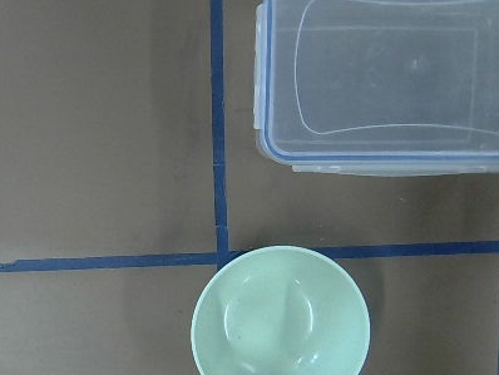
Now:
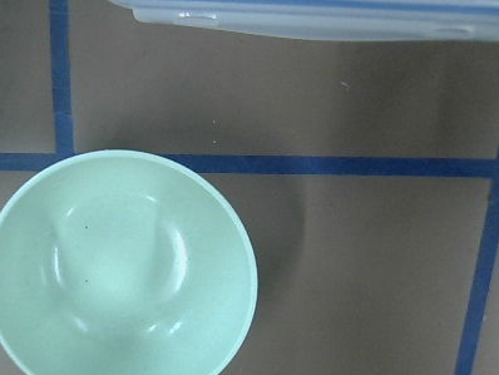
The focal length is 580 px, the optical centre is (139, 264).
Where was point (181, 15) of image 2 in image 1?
[319, 168]
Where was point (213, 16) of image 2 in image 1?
[338, 167]
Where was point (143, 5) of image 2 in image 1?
[300, 165]
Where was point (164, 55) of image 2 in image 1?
[287, 187]
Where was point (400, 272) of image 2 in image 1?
[451, 318]
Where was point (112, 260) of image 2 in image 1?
[256, 321]
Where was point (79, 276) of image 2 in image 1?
[234, 334]
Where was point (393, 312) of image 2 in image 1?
[449, 347]
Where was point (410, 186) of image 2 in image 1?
[451, 260]
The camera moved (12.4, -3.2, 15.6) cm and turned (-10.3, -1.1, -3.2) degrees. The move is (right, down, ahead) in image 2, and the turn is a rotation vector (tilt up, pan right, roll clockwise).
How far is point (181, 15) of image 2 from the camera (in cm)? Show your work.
Same point in image 1: (319, 168)
Lens distortion: small
Without the rotation = (319, 168) rotated by (10.3, 1.1, 3.2) degrees = (348, 67)
Parallax in x = 348 - 181 = 167 px
Pixels from centre = 348 - 139 = 209 px
Depth = (focal length · move right - pixels from centre · move ahead) / parallax = (580 · 12.4 - 209 · 15.6) / 167 = (7192 - 3260.4) / 167 = 3931.6 / 167 = 23.5 cm
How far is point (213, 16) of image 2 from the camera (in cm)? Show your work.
Same point in image 1: (338, 167)
Lens distortion: small
Without the rotation = (338, 167) rotated by (10.3, 1.1, 3.2) degrees = (369, 67)
Parallax in x = 369 - 213 = 156 px
Pixels from centre = 369 - 139 = 230 px
Depth = (focal length · move right - pixels from centre · move ahead) / parallax = (580 · 12.4 - 230 · 15.6) / 156 = (7192 - 3588) / 156 = 3604 / 156 = 23.1 cm
